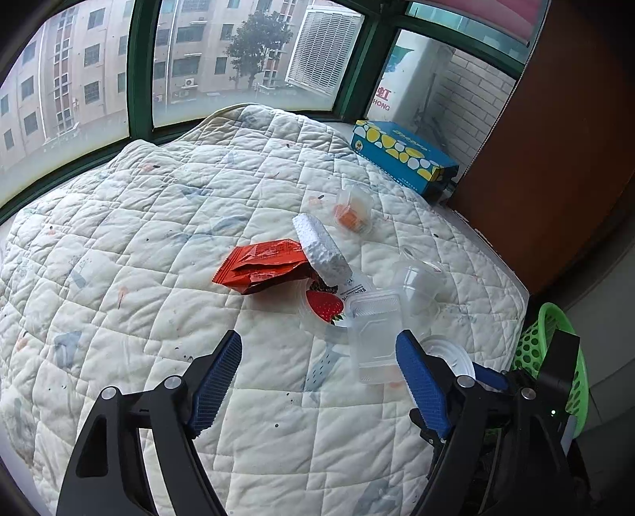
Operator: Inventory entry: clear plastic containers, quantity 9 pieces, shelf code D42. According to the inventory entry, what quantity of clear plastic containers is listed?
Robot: 9 pieces
Operator: Where along the depth axis is the blue tissue box at 405,155, counting from the camera (mm)? Answer in a sentence.
Robot: The camera is 436 mm from the blue tissue box at 405,155.
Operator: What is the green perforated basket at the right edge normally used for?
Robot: It is used for holding or carrying things.
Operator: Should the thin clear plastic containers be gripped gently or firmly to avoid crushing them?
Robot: Gently
Operator: Does the surface at 462,119 fall at a range of less than 400 mm from the camera? Write 1 for yes and 0 for no.
Robot: 0
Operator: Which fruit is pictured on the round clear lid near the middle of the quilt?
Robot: Strawberry
